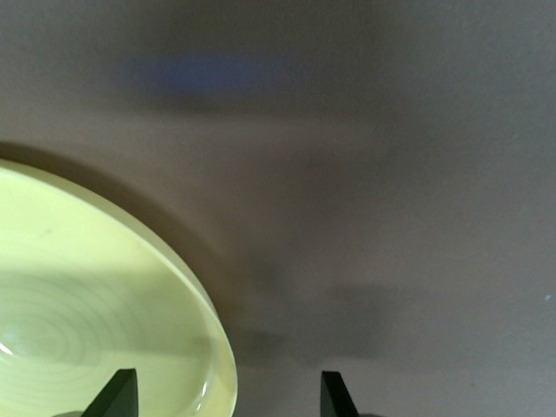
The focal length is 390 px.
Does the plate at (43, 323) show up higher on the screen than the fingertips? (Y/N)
Y

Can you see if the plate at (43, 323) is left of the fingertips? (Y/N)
Y

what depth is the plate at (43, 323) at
16.4 cm

